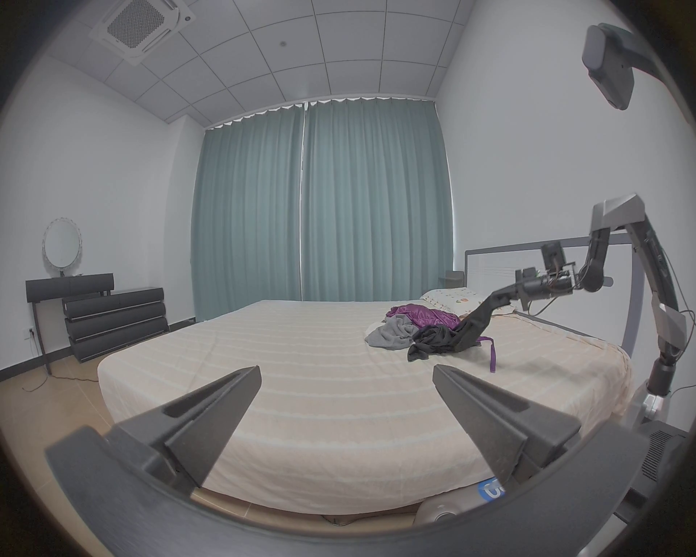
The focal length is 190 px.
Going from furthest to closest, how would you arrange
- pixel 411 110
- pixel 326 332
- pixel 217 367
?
pixel 411 110
pixel 326 332
pixel 217 367

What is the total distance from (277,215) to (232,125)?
1.710 metres

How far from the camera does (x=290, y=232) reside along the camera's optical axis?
2013mm

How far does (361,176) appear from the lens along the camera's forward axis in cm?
191.9

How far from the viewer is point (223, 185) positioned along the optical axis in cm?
202.0

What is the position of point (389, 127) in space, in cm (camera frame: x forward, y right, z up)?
(184.7, 50.8, 181.1)

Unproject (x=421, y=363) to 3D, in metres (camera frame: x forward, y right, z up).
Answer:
(0.571, 0.249, -0.284)

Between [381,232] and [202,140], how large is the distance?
118.02 inches

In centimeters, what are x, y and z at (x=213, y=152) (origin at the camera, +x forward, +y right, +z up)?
(199.6, -190.2, 178.3)

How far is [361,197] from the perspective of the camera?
6.356 feet

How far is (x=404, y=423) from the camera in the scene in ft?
1.070

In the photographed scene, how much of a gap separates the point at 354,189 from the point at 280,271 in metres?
1.226

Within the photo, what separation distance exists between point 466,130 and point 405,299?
185.0cm

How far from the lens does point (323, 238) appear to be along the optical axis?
6.551 feet

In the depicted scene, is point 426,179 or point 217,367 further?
point 426,179

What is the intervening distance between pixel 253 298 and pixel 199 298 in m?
0.899

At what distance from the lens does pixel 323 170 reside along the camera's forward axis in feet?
6.355

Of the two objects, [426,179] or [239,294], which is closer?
[426,179]

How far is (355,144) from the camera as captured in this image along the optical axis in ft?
6.205

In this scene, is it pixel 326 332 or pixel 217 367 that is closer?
pixel 217 367

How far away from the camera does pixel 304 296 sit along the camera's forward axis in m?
2.057

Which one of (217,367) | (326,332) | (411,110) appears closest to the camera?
(217,367)

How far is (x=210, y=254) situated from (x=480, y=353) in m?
2.799
